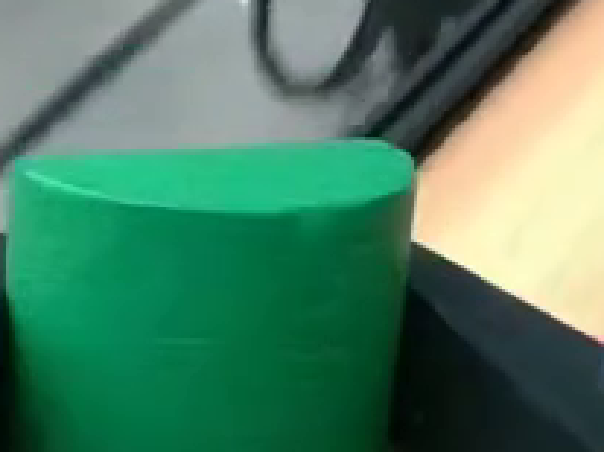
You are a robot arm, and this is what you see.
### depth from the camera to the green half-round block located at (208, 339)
7.8 cm

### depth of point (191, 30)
176.8 cm

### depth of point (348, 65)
150.7 cm

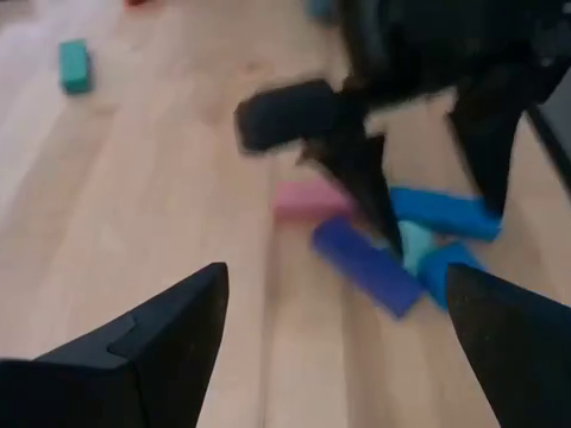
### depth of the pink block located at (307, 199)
27.6 cm

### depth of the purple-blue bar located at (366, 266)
23.9 cm

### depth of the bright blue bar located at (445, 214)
26.2 cm

